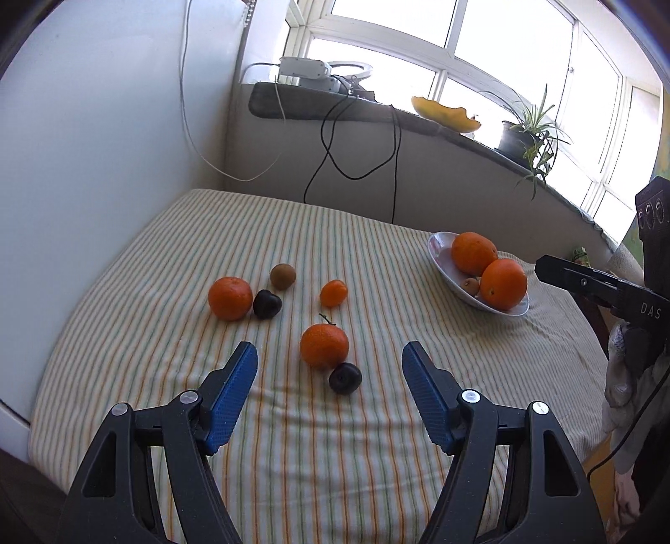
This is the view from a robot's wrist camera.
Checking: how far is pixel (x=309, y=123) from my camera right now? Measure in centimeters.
about 46.9 cm
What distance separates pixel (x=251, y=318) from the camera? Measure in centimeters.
about 21.7 cm
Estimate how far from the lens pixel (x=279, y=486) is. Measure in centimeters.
about 11.7 cm
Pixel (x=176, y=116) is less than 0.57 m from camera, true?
yes
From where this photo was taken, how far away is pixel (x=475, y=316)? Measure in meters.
about 0.284 m
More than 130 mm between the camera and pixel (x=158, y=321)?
yes
